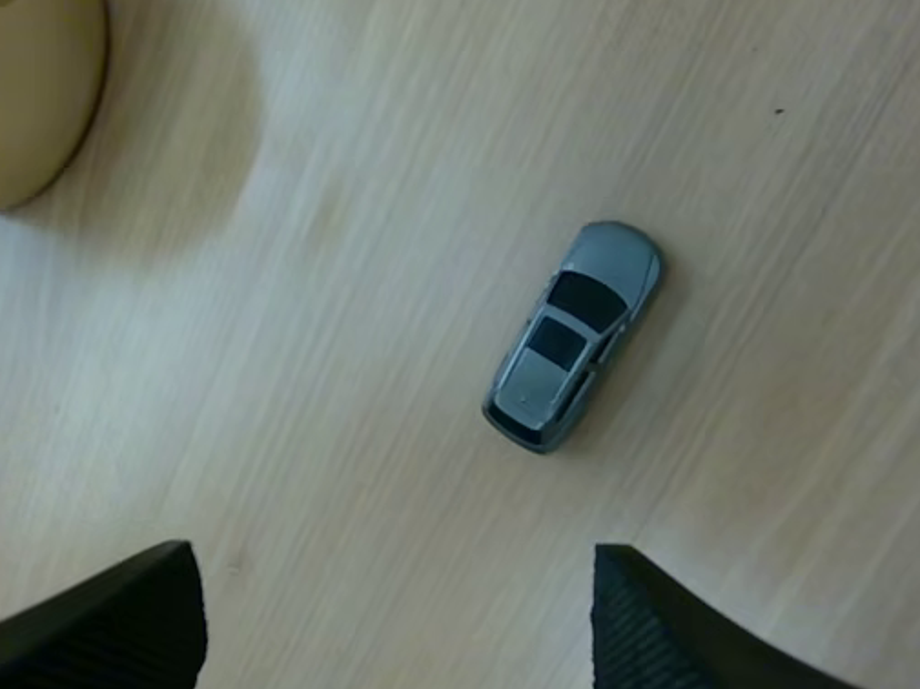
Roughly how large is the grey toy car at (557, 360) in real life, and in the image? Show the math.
True size ≈ 6.5 cm
Edge pixels: (511, 437), (636, 229)
Apparent size = √((636 − 511)² + (437 − 229)²) = 243 px
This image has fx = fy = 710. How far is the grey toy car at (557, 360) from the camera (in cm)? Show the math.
Depth = focal length × true size ÷ apparent size = 710 × 6.5 ÷ 243 = 19.0 cm
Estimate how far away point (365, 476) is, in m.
0.237
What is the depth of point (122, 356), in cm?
28.5
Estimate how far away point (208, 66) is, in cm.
27.0
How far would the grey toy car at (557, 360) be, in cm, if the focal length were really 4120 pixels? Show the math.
Depth = focal length × true size ÷ apparent size = 4120 × 6.5 ÷ 243 = 110.2 cm
